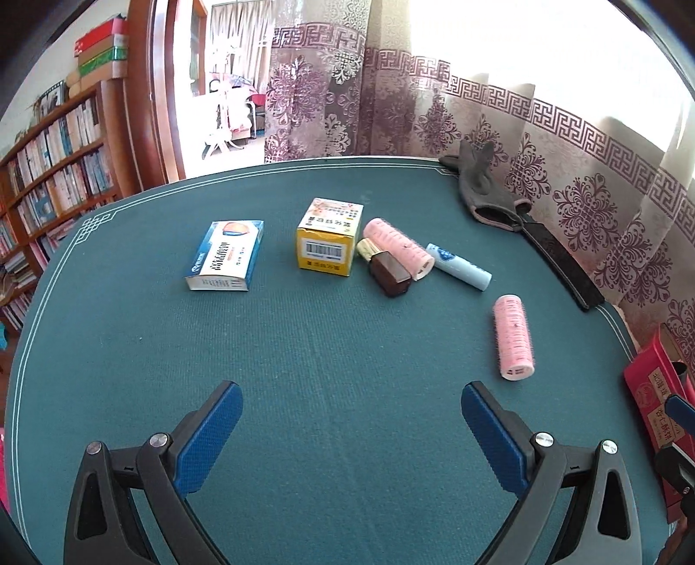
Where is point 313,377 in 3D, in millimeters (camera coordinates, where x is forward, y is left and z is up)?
(171, 25, -47)

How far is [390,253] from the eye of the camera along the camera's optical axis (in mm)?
228

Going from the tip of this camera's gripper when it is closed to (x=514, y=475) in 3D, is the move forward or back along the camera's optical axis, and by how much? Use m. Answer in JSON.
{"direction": "back", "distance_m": 0.072}

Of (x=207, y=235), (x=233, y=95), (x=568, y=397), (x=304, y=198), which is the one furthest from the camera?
(x=233, y=95)

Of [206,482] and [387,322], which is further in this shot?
[387,322]

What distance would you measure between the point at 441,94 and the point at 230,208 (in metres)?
0.453

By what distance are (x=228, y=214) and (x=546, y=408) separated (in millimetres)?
375

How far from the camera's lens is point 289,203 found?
0.302m

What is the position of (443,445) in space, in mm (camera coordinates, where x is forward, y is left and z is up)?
(146, -58, -88)

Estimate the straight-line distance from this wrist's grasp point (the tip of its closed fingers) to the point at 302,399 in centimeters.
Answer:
4.9

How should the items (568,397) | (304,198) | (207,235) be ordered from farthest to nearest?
(304,198) > (207,235) > (568,397)

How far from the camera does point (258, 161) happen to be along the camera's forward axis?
8.056ft

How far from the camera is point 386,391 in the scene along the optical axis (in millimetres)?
169

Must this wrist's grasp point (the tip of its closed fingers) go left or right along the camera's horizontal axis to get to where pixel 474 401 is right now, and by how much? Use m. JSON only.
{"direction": "right", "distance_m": 0.051}

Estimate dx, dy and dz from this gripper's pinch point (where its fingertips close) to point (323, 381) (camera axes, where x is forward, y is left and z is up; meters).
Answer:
(0.039, 0.019, -0.014)

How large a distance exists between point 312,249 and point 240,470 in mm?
168

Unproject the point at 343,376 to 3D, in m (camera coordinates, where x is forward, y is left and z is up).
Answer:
(0.173, 0.006, -0.047)

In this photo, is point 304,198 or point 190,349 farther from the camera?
point 304,198

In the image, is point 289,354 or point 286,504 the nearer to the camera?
point 286,504

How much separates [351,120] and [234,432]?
491 millimetres

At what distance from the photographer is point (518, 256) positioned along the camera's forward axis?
0.287m

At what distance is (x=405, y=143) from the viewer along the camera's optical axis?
0.469 meters

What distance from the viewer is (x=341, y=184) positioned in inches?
13.52

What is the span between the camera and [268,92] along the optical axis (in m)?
0.386

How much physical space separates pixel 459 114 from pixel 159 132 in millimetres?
1281

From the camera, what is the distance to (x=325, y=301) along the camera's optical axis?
21.2 cm

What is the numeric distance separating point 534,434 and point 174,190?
1.547 ft
